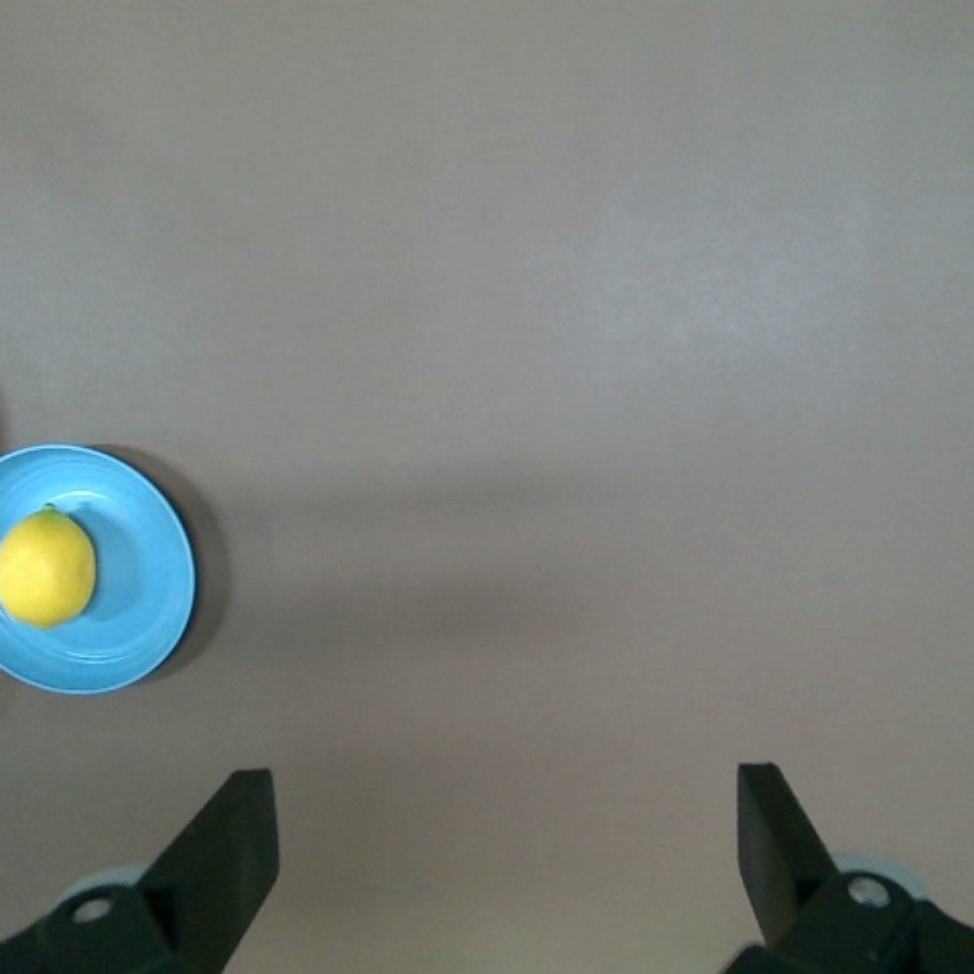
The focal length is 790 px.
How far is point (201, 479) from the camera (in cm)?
61.4
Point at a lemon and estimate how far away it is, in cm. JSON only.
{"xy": [43, 577], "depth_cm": 56.9}
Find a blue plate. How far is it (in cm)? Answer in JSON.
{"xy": [130, 628], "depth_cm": 62.3}
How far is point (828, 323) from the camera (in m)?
0.579
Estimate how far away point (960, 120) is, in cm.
55.4
